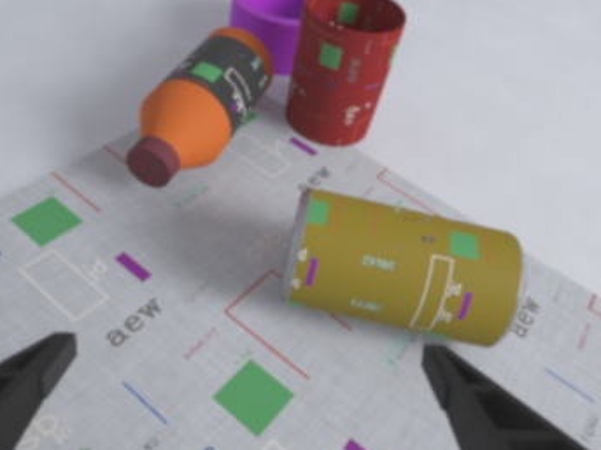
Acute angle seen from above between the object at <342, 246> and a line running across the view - 8°
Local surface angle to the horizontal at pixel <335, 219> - 11°
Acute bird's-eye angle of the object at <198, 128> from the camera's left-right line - 71°
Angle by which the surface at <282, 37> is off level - 90°
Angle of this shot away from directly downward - 44°
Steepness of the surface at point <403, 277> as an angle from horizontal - 49°
